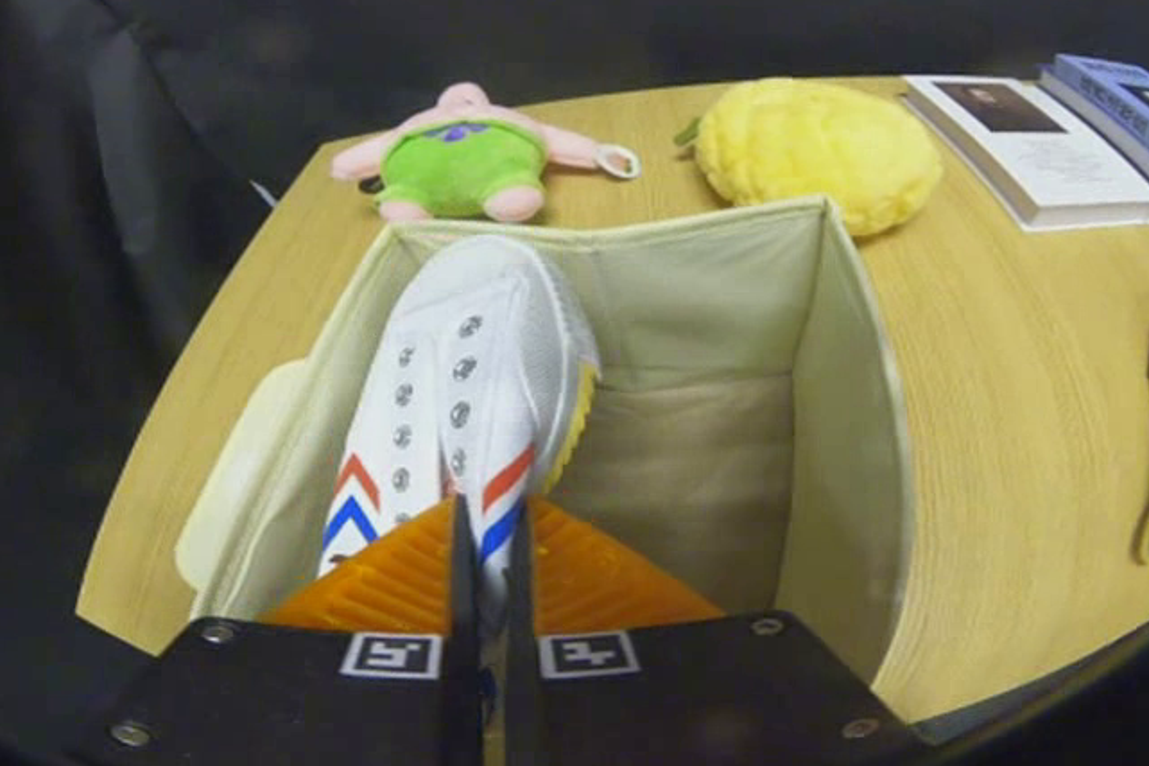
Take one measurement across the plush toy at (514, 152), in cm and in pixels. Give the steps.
Real span ≈ 25.5 cm
Edge pixels: (347, 150), (633, 154)
Span in the image = √((633 − 347)² + (154 − 150)²) = 286 px
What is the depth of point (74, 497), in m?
0.67
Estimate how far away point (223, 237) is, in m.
0.95
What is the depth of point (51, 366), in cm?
69.0
